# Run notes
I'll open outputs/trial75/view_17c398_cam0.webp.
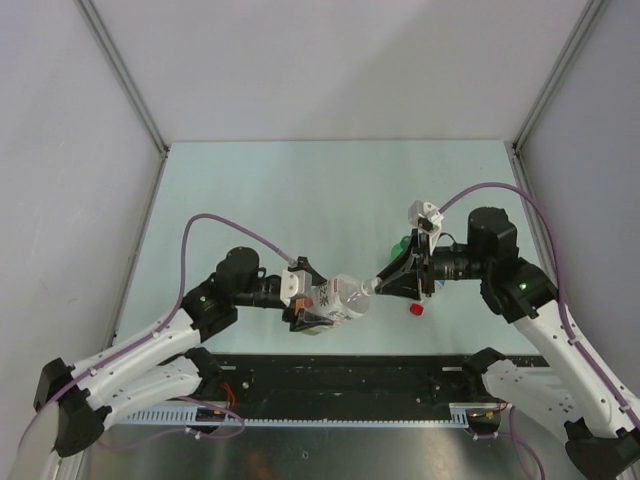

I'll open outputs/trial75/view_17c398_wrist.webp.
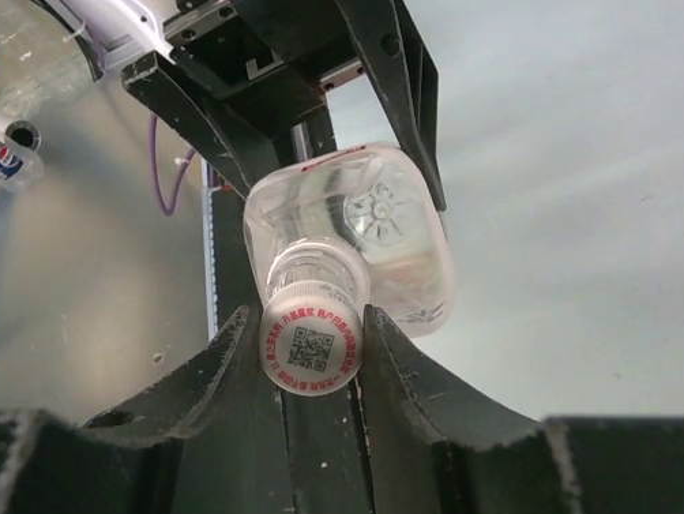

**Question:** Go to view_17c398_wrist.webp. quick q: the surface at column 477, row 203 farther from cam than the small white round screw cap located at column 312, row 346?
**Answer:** yes

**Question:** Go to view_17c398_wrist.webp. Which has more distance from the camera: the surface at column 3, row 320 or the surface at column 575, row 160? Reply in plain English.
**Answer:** Of the surface at column 575, row 160 and the surface at column 3, row 320, the one farther from the camera is the surface at column 3, row 320.

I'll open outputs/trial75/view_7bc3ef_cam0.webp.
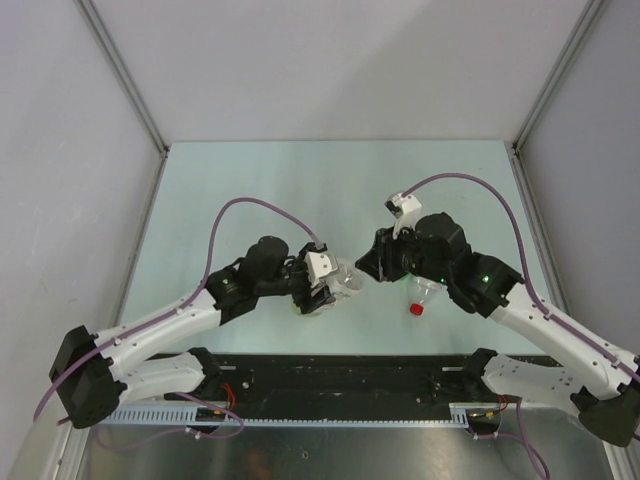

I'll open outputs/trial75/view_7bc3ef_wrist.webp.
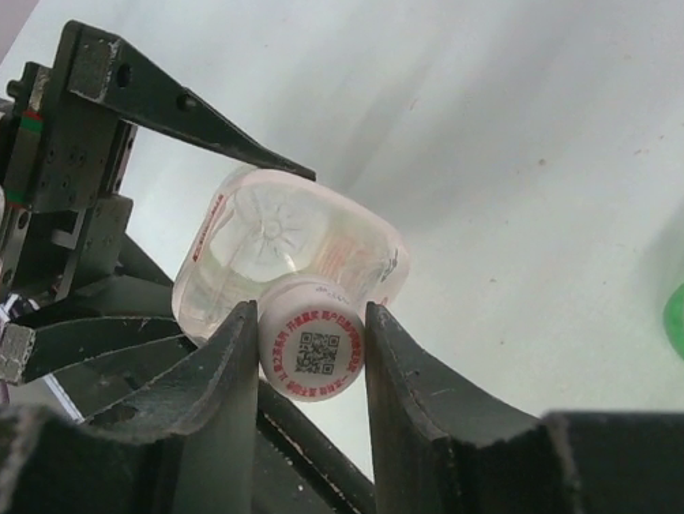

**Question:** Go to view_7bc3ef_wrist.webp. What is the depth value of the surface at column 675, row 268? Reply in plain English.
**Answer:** The range from the camera to the surface at column 675, row 268 is 330 mm.

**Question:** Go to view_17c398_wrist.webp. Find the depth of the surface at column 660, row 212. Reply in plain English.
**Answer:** The surface at column 660, row 212 appears at a camera distance of 419 mm.

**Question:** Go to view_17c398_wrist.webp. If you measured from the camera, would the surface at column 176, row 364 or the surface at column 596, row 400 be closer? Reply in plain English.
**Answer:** Of the surface at column 176, row 364 and the surface at column 596, row 400, nearest the camera position is the surface at column 596, row 400.

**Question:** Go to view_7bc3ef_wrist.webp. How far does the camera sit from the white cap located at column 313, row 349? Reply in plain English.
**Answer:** Seen from the camera, the white cap located at column 313, row 349 lies at a depth of 139 mm.

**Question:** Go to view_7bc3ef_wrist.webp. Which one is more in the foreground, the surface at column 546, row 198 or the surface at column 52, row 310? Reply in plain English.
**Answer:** For the surface at column 546, row 198 versus the surface at column 52, row 310, closer to the camera is the surface at column 52, row 310.

